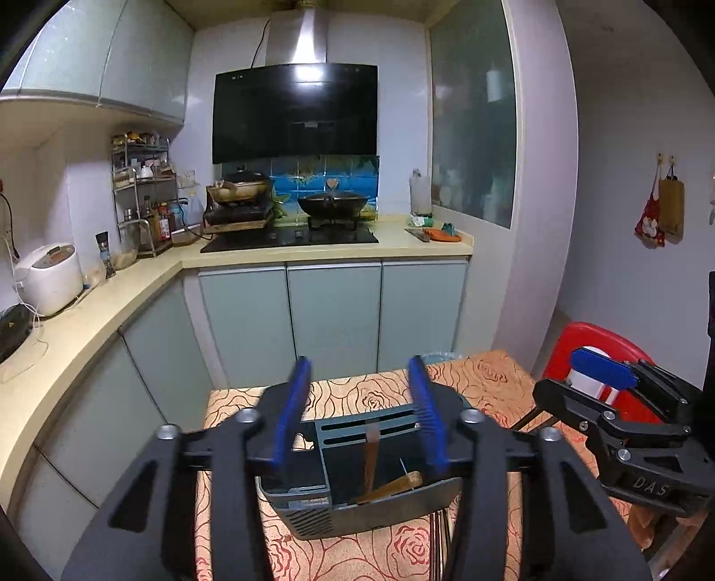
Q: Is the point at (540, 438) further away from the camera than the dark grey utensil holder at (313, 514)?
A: no
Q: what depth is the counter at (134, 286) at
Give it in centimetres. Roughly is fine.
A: 68 cm
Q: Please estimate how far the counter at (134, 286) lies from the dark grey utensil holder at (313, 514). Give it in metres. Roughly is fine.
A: 0.87 m
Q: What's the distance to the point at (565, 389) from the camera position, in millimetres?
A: 111 mm
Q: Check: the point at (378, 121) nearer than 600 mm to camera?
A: no
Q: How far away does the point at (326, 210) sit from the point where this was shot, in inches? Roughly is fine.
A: 44 in
